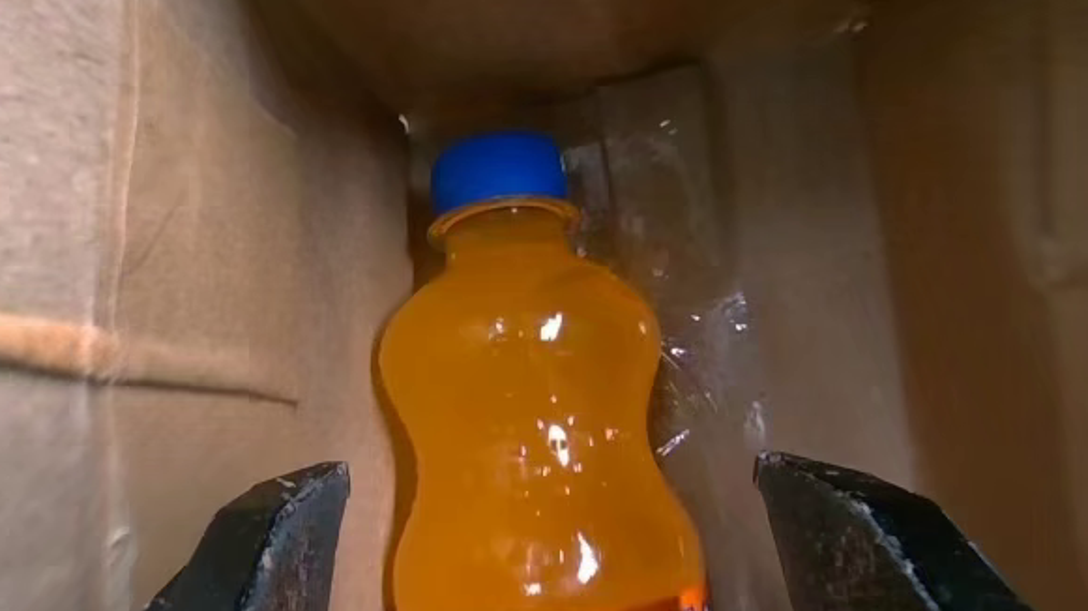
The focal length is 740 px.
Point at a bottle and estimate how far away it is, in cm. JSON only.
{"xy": [544, 585], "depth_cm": 12.5}
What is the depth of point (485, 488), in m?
0.135
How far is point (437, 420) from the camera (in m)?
0.141
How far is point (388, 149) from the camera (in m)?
0.162
